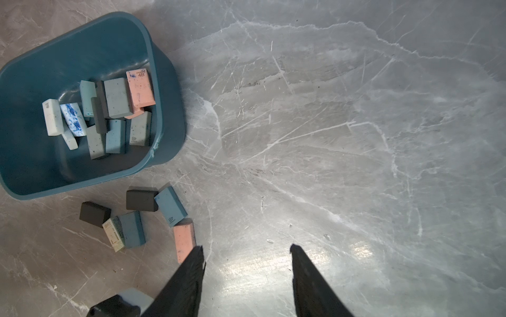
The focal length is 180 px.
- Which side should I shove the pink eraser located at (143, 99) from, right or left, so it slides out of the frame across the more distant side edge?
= left
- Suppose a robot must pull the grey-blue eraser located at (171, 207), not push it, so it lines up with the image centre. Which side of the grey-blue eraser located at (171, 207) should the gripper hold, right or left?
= right
